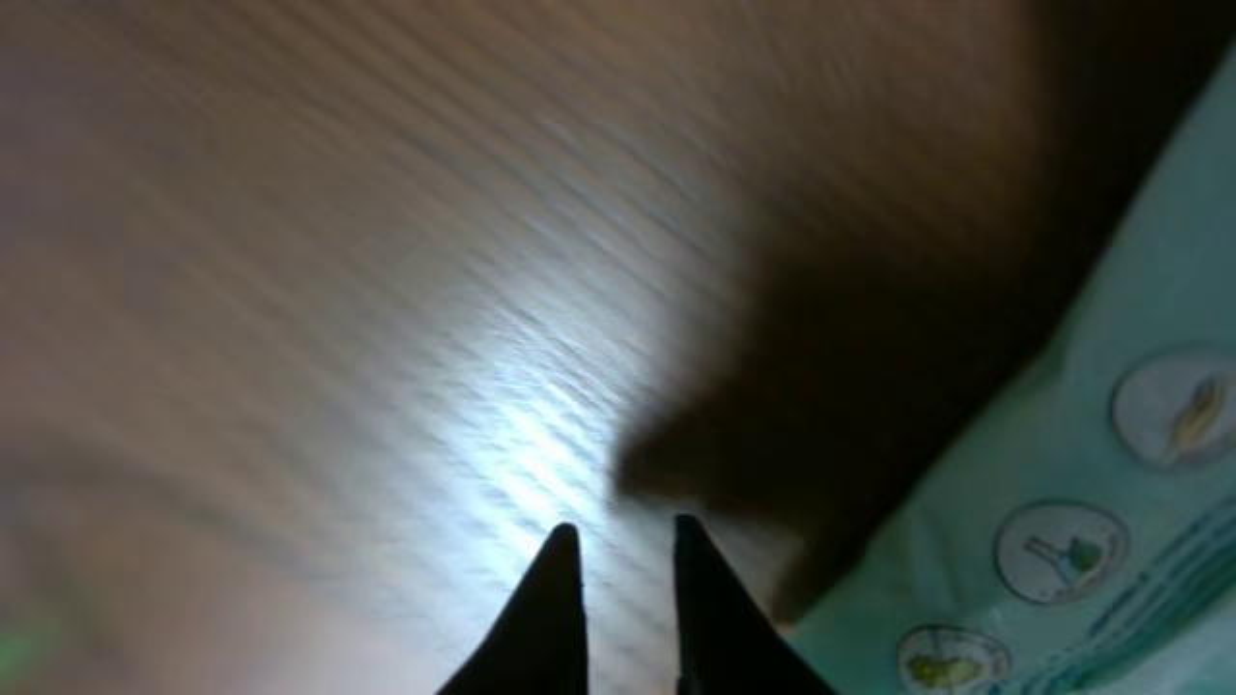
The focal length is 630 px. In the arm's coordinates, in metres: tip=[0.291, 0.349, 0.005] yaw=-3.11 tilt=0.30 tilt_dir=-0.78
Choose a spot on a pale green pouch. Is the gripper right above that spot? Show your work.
Pale green pouch: pixel (1039, 582)
Where the gripper would land: (629, 526)
Gap right in the picture ≈ 0.060 m
Gap up in the picture ≈ 0.004 m
Picture right, in the arm's axes = (cos(yaw), sin(yaw)) = (cos(-3.11), sin(-3.11)) = (-1.000, -0.032)
Picture up, in the arm's axes = (-sin(yaw), cos(yaw)) = (0.032, -1.000)
Move = gap right · picture right + gap up · picture up = 0.060 · (-1.000, -0.032) + 0.004 · (0.032, -1.000) = (-0.060, -0.006) m
Goal = tip + move = (0.291, 0.349) + (-0.060, -0.006) = (0.231, 0.343) m
Distance to move = √((-0.060)² + (-0.006)²) = 0.060 m
Lined up (within 0.02 m)? 0.060 ≥ 0.02, so no
